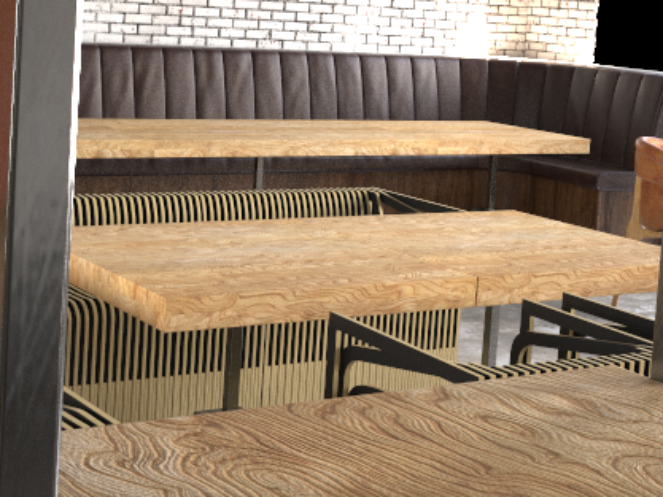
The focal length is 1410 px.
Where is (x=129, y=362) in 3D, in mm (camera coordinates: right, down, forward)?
(-696, 391, 4896)

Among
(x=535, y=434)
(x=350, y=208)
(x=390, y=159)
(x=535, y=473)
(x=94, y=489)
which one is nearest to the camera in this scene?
(x=94, y=489)

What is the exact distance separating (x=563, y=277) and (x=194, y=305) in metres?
1.25

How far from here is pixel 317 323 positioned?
5.27m

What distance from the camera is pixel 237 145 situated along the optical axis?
23.9 ft

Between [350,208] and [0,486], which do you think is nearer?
[0,486]

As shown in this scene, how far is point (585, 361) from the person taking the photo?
3370 millimetres

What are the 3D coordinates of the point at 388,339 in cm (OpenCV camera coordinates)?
(14, 22, 345)

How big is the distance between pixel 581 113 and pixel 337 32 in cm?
182

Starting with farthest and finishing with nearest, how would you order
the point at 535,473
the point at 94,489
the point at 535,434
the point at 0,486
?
the point at 535,434
the point at 535,473
the point at 94,489
the point at 0,486

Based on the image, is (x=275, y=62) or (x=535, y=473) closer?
(x=535, y=473)

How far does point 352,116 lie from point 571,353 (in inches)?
223

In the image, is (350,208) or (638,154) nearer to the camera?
(350,208)

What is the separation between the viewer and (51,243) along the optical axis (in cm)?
78

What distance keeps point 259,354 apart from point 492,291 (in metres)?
1.28

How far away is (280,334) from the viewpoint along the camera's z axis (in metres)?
5.19

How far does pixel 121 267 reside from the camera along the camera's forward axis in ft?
12.7

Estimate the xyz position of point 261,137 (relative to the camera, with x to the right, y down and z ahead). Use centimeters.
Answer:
(-37, -59, 748)

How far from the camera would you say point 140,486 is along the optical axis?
1425mm

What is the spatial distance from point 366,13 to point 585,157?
1.90 m

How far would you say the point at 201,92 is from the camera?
901 cm

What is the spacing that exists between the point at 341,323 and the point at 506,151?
4.83 m

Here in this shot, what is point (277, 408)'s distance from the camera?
1717mm
